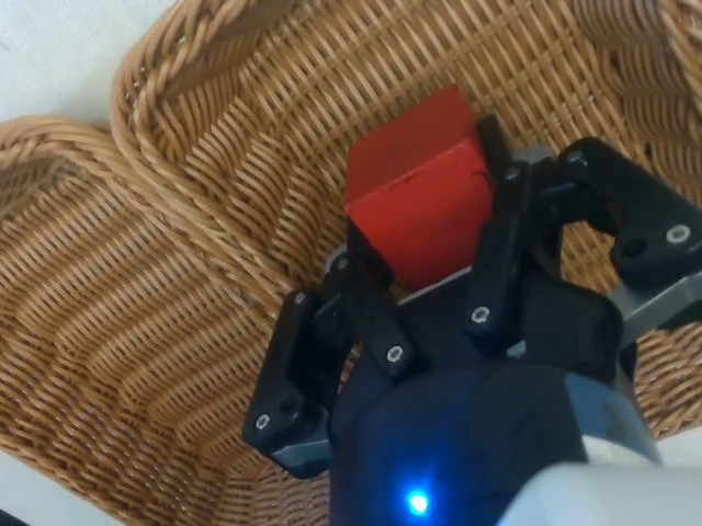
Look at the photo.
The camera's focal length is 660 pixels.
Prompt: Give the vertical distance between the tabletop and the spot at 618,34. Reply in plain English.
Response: Its height is 0.8 in.

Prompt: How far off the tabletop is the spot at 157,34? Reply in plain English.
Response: It's 2.6 in up.

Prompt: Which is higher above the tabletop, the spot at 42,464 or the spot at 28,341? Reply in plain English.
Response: The spot at 42,464 is higher.

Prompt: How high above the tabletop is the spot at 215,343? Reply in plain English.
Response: Its height is 0.0 in.

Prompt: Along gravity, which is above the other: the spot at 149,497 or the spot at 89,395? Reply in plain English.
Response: It's the spot at 149,497.

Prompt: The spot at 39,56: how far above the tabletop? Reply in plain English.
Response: Its height is 0.0 in.

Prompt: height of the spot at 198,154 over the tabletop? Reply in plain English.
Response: Its height is 1.9 in.

